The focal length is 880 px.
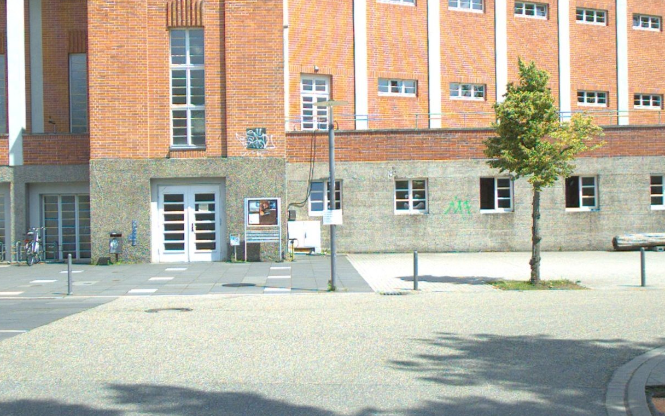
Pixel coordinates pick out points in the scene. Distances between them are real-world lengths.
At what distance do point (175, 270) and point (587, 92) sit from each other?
21.7m

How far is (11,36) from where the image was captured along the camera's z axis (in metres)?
29.1

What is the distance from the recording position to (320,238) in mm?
30027

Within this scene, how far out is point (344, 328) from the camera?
37.6 feet

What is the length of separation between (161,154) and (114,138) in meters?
1.51

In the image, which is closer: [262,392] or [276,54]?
[262,392]

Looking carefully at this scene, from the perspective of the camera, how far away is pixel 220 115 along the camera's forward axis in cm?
2748

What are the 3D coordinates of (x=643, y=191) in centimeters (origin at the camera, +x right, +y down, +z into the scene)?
(1071, -54, 3091)

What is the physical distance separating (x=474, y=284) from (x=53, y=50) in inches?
757

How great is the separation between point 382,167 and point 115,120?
9.17 metres

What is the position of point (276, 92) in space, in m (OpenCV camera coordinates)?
(-1.73, -3.43, 27.44)

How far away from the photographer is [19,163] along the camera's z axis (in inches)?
1143

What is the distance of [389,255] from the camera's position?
2869cm

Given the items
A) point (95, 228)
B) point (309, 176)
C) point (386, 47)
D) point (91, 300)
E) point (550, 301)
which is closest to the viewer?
point (550, 301)

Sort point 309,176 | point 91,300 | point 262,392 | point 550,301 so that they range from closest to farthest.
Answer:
point 262,392 → point 550,301 → point 91,300 → point 309,176

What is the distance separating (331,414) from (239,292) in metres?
12.0

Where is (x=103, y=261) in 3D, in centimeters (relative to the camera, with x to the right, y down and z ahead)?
(-710, 160, 2711)

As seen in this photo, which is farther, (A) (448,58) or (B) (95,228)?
(A) (448,58)

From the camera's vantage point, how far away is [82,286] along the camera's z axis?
20.4 metres

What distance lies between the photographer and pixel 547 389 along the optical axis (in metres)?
7.64

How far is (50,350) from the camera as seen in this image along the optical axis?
9.66 metres

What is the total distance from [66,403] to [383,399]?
2.50 metres

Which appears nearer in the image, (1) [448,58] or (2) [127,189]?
(2) [127,189]
